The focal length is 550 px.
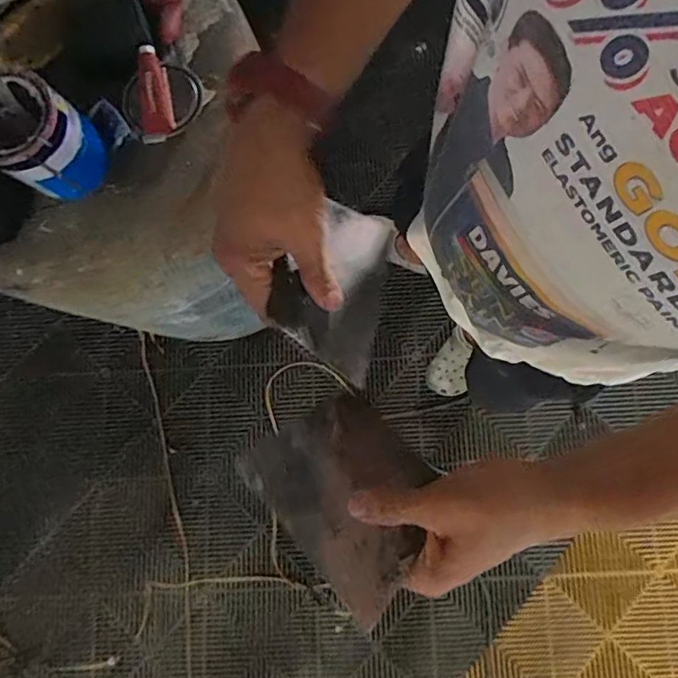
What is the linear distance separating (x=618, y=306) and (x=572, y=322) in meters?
0.06

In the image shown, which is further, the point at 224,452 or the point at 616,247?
the point at 224,452

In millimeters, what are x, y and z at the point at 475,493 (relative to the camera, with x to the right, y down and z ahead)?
(85, 95, 342)

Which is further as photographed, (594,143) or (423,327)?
(423,327)

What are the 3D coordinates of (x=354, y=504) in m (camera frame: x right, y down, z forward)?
(0.011, 0.111, 0.377)

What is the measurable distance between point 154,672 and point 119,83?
1354mm

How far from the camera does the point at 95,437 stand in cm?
148.3

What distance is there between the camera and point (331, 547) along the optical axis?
1.227 ft

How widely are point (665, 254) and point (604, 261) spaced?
0.143 feet

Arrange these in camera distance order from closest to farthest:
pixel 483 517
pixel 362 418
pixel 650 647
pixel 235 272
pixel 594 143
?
1. pixel 594 143
2. pixel 483 517
3. pixel 235 272
4. pixel 362 418
5. pixel 650 647

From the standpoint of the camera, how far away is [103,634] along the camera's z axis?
1.45 meters

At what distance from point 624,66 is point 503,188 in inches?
4.98

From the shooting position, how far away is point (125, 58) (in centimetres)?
71.6

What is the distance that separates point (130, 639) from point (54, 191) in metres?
1.21

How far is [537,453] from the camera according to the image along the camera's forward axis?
137.4 cm

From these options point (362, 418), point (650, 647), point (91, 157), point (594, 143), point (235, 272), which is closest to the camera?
point (594, 143)

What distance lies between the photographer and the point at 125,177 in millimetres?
685

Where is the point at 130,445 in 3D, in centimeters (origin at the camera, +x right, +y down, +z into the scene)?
(-53.7, 27.2, 148.1)

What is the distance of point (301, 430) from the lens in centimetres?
41.2

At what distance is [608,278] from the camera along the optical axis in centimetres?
29.8

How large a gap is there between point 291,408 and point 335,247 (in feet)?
3.65

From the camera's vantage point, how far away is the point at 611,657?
4.340ft

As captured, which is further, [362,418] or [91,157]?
[91,157]
